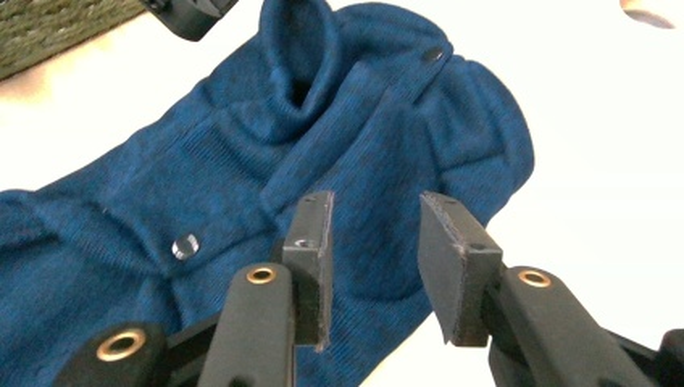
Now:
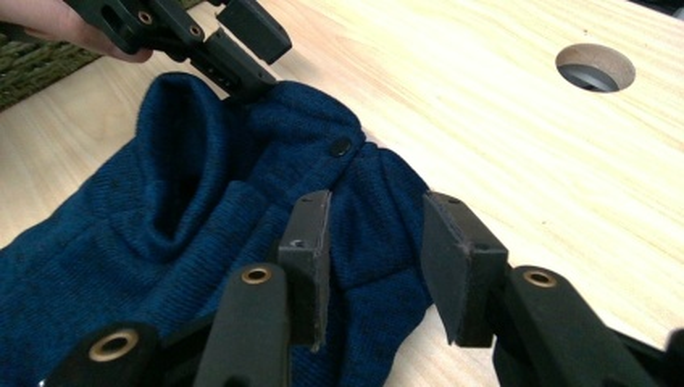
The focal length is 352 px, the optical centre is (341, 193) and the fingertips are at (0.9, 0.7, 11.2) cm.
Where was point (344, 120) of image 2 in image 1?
[434, 32]
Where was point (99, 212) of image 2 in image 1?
[219, 101]
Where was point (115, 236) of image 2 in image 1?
[234, 122]
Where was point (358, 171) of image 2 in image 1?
[450, 75]
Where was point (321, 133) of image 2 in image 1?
[414, 42]
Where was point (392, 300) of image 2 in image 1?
[485, 180]
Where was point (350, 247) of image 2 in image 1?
[447, 135]
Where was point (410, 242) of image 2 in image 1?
[499, 135]
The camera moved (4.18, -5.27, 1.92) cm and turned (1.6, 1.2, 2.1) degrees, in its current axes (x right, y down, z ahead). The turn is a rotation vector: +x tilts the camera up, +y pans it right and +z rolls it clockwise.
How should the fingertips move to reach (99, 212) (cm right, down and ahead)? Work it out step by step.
Same point in image 1: (219, 101)
Lens distortion: small
Without the rotation = (219, 101) rotated by (-1.6, -1.2, -2.1) degrees = (208, 115)
Shift in x = 208 - 99 = 109 px
Pixels from centre = 208 - 341 = -133 px
Depth = (focal length * move right - pixels from centre * move ahead) / shift = (352 * 4.18 - (-133) * 1.92) / 109 = (1471.36 - (-255.36)) / 109 = 1726.72 / 109 = 15.8 cm
Right of the camera = (x - centre x) * depth / focal length = (99 - 341) * 15.8 / 352 = -10.9 cm
Down from the camera = (y - centre y) * depth / focal length = (212 - 193) * 15.8 / 352 = 0.9 cm
Offset = (right, down, depth) - fingertips = (-10.9, 0.9, 15.8) - (0.9, 0.7, 11.2) = (-11.8, 0.2, 4.6) cm
Would the fingertips close on that exact spot? no
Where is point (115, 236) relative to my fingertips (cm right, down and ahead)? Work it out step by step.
Same point in image 1: (234, 122)
Lens distortion: small
Without the rotation = (234, 122) rotated by (-1.6, -1.2, -2.1) degrees = (224, 136)
Shift in x = 224 - 115 = 109 px
Pixels from centre = 224 - 341 = -117 px
Depth = (focal length * move right - pixels from centre * move ahead) / shift = (352 * 4.18 - (-117) * 1.92) / 109 = (1471.36 - (-224.64)) / 109 = 1696 / 109 = 15.6 cm
Right of the camera = (x - centre x) * depth / focal length = (115 - 341) * 15.6 / 352 = -10.0 cm
Down from the camera = (y - centre y) * depth / focal length = (236 - 193) * 15.6 / 352 = 1.9 cm
Offset = (right, down, depth) - fingertips = (-10.0, 1.9, 15.6) - (0.9, 0.7, 11.2) = (-10.9, 1.2, 4.4) cm
Would the fingertips close on that exact spot? no
